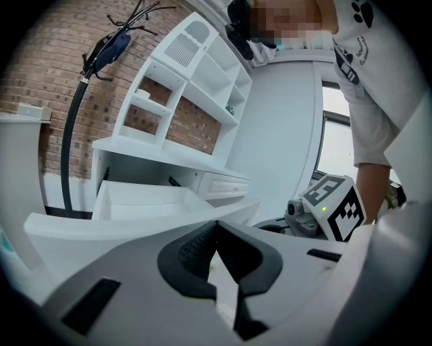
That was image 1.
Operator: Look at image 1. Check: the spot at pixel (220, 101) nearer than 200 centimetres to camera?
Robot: yes
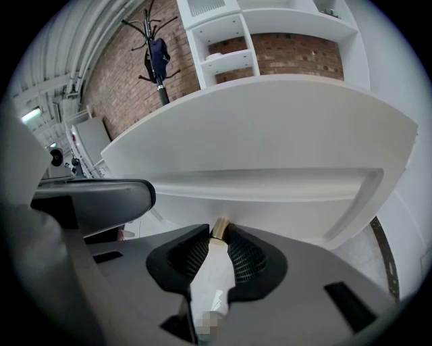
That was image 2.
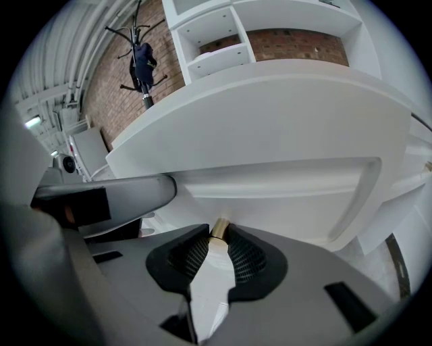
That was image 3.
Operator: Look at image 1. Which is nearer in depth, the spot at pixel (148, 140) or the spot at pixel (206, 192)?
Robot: spot at pixel (206, 192)
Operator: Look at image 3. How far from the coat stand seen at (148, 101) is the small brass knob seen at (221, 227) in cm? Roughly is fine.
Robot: 66
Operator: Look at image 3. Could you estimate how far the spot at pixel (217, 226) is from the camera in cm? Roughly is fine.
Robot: 10
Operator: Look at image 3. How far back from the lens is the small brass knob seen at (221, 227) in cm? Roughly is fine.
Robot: 10
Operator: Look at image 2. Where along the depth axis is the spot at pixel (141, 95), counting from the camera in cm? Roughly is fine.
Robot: 81
